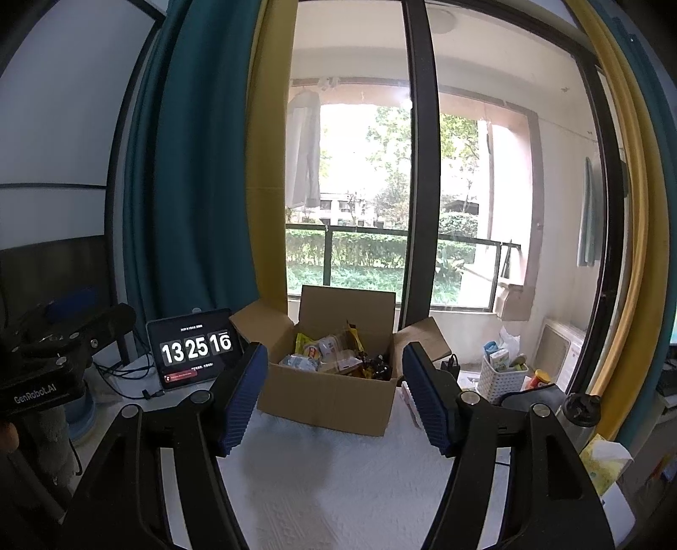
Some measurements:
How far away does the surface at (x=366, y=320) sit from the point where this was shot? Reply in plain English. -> The estimated depth of the surface at (x=366, y=320) from the camera is 0.675 metres.
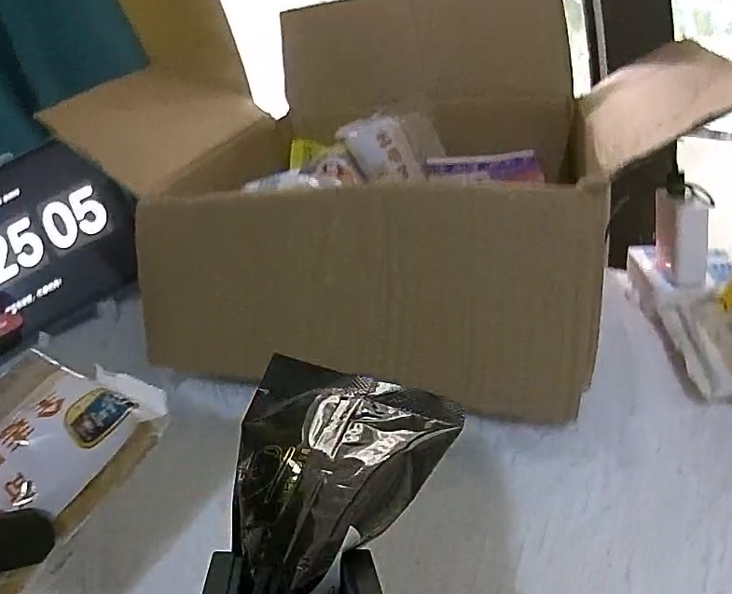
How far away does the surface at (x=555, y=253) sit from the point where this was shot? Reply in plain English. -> The estimated depth of the surface at (x=555, y=253) from the camera is 0.259 metres.
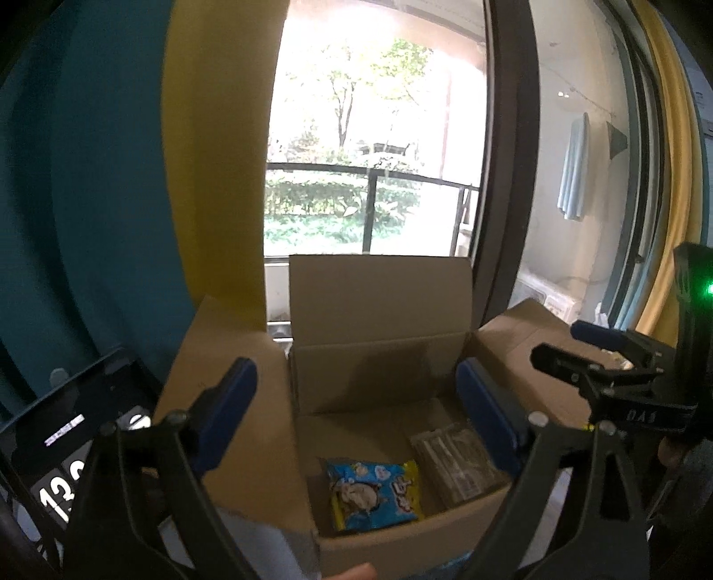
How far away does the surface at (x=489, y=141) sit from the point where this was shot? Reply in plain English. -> The estimated depth of the surface at (x=489, y=141) from the camera is 0.350 metres.
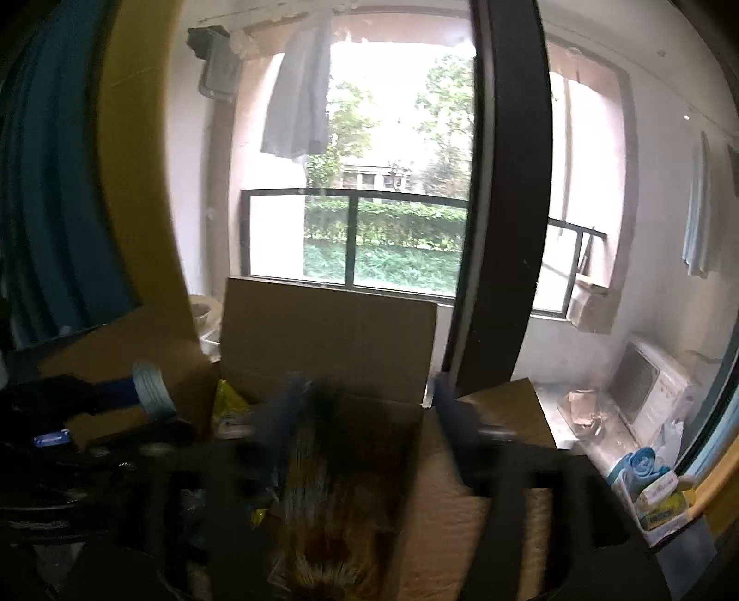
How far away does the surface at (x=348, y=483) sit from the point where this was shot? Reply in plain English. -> The estimated depth of the surface at (x=348, y=483) from the camera is 0.288 metres.
